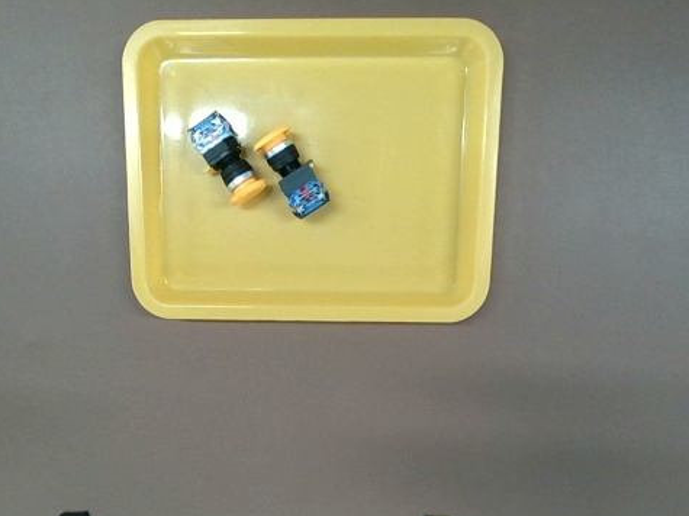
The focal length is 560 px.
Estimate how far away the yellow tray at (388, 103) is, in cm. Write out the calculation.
Real size ≈ 33.4 cm
Edge pixels: (128, 170), (495, 170)
Size in the image = 495 - 128 = 367 px
Depth = focal length · real size / size in the image = 560 · 33.4 / 367 = 51.0 cm
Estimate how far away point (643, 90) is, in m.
0.503
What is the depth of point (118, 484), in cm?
58.9
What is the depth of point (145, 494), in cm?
58.9
